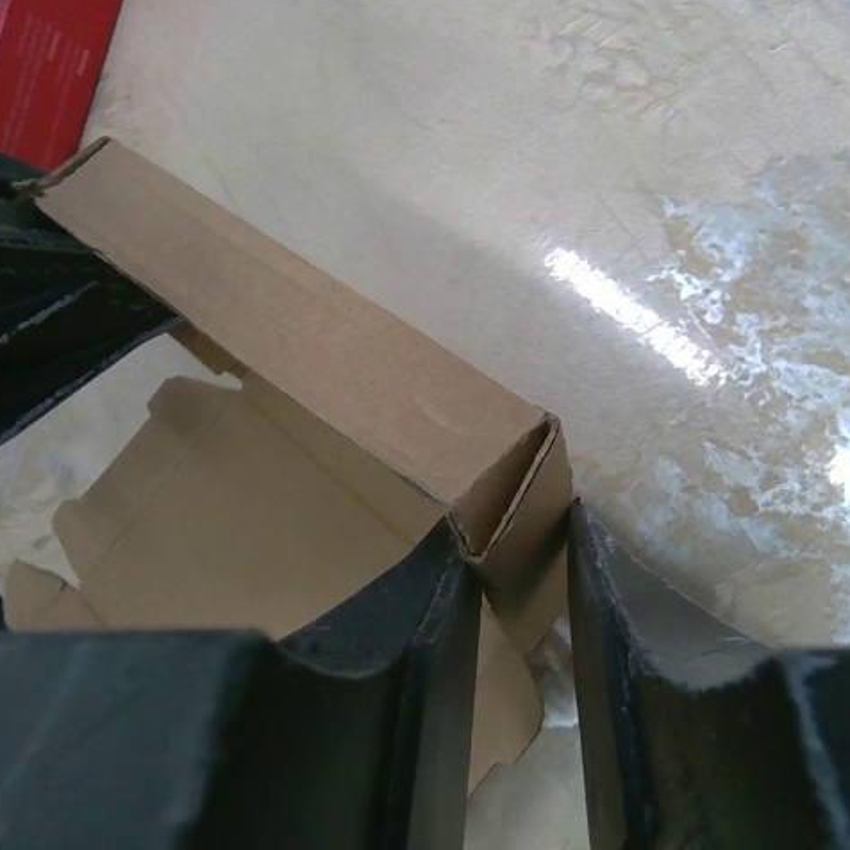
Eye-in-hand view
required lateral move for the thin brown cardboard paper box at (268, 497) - Left
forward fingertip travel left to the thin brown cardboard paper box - 0.05 m
